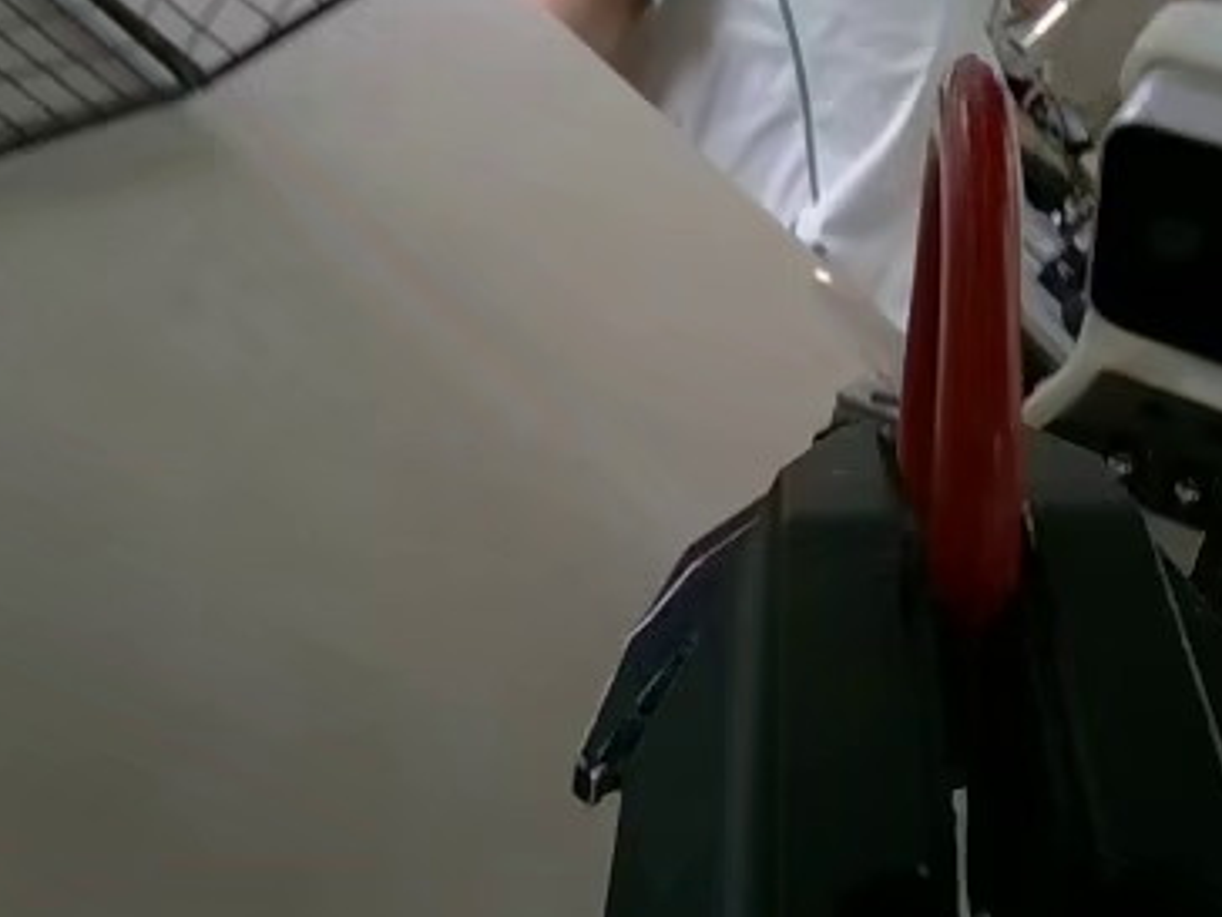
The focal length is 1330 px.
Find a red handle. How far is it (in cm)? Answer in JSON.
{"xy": [958, 438], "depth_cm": 7.2}
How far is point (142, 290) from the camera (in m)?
0.266
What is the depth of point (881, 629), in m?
0.066
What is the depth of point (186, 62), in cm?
33.5
